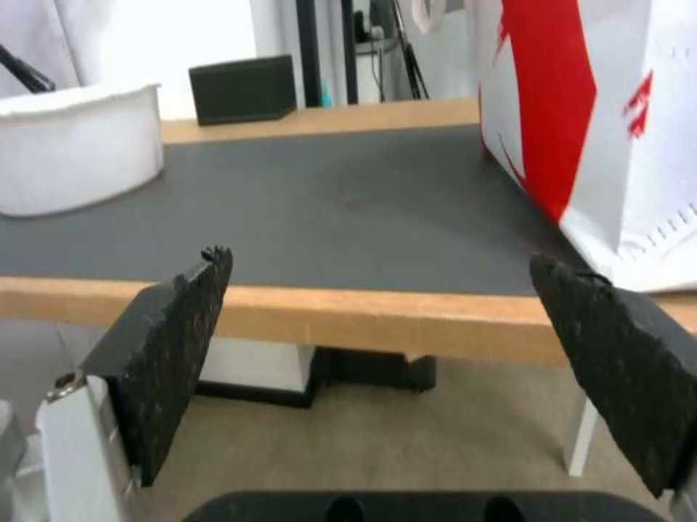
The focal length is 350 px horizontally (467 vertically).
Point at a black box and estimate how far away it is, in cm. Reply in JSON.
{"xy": [250, 89], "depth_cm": 75.8}
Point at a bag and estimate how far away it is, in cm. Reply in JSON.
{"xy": [589, 95], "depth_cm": 19.2}
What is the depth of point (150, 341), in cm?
8.3
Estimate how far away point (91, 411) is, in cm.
6.8
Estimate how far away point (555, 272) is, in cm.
11.1
